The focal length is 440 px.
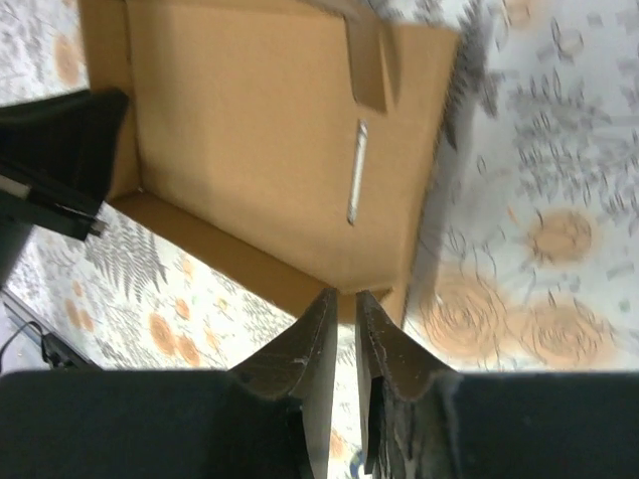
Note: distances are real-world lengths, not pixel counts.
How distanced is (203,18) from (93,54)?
0.09 metres

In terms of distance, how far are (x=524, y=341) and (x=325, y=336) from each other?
105 mm

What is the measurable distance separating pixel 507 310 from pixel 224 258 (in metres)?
0.16

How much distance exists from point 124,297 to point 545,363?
37.6 cm

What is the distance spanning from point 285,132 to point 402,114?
70mm

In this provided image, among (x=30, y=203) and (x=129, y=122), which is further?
(x=129, y=122)

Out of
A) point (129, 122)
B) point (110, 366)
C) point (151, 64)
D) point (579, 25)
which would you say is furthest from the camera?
point (110, 366)

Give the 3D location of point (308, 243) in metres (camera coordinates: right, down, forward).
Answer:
(-0.006, 0.002, 0.237)

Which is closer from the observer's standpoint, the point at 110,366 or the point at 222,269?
the point at 222,269

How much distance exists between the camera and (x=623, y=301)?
5.62 inches

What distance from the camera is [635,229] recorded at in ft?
0.44

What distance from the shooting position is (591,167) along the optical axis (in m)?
0.14

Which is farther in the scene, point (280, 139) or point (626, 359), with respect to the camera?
point (280, 139)

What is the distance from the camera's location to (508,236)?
164 mm

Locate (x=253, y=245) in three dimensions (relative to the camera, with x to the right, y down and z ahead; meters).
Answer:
(-0.040, 0.003, 0.270)

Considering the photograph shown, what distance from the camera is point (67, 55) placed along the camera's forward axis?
361 millimetres

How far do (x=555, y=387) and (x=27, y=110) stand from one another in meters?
0.30

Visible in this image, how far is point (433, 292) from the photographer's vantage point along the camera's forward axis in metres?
0.19

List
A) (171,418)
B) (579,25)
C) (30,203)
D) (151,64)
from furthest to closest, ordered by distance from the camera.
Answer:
(151,64) → (30,203) → (579,25) → (171,418)

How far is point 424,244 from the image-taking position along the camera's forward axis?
0.623 ft

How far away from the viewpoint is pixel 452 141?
16.8 cm

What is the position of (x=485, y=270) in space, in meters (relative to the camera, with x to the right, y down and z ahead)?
(0.068, 0.013, 0.174)

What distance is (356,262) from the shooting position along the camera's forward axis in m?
0.22
